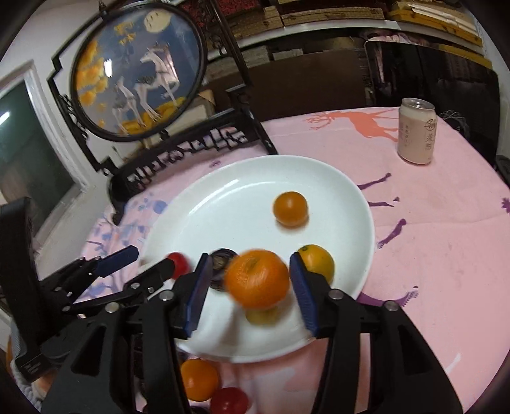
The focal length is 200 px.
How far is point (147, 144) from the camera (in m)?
1.259
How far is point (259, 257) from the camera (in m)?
0.125
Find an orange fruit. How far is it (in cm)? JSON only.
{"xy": [257, 281], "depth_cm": 11.4}
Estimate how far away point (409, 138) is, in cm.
19.7
